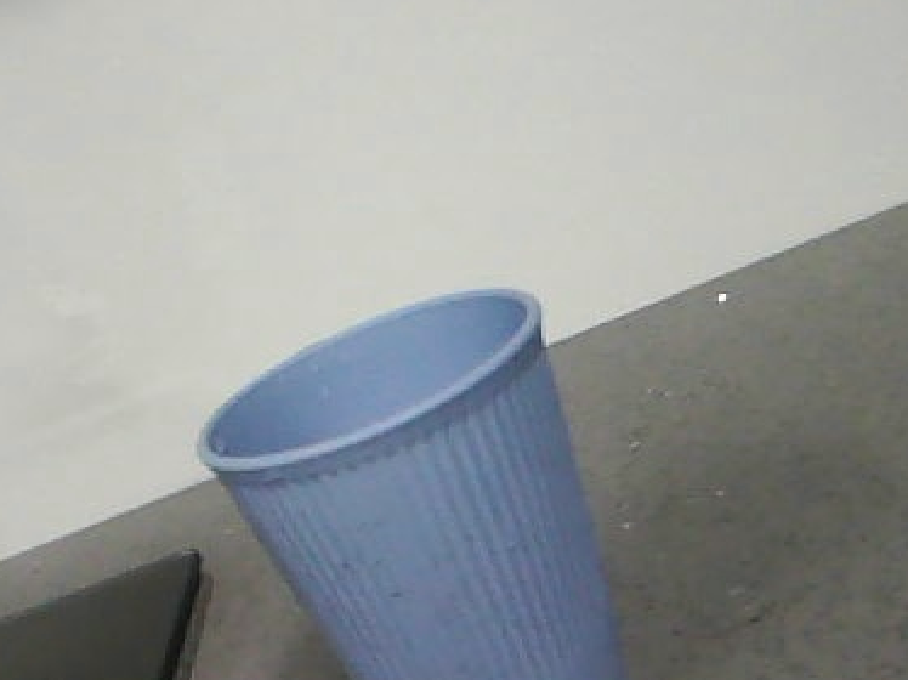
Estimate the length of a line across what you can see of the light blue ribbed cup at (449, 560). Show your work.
Physical span ≈ 6.6 cm
Edges: (331, 643), (577, 473)
Span in pixels = √((577 - 331)² + (643 - 473)²) = 299 px
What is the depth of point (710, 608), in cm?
32.1
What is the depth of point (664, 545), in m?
0.36
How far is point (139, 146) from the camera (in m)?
0.54
